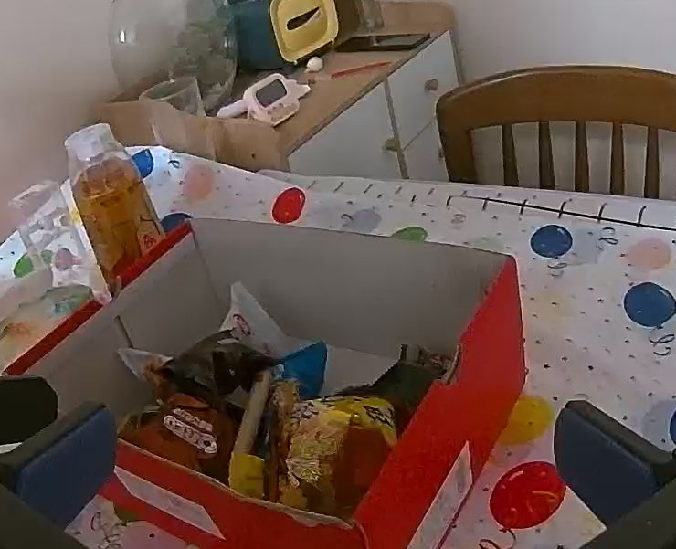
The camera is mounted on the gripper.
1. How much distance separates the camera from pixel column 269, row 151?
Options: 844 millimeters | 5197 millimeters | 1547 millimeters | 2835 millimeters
844 millimeters
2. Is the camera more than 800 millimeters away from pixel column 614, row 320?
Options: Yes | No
No
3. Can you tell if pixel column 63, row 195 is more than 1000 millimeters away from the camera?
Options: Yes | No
No
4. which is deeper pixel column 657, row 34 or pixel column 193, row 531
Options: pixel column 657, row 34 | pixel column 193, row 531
pixel column 657, row 34
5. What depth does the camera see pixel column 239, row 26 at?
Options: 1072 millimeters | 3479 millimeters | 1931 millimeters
1072 millimeters
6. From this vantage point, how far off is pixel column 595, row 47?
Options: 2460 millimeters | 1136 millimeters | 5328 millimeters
1136 millimeters
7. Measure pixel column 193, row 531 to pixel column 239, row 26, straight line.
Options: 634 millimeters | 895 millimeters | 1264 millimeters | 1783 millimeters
895 millimeters
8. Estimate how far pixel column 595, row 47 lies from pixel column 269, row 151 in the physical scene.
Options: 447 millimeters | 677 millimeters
677 millimeters
